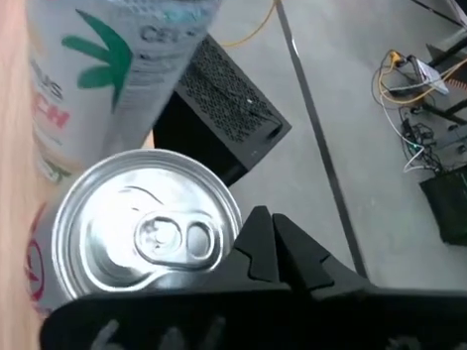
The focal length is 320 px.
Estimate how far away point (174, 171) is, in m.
0.106
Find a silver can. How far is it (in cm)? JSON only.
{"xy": [137, 227], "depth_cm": 9.4}
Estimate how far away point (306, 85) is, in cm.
205.6
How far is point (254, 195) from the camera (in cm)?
150.3
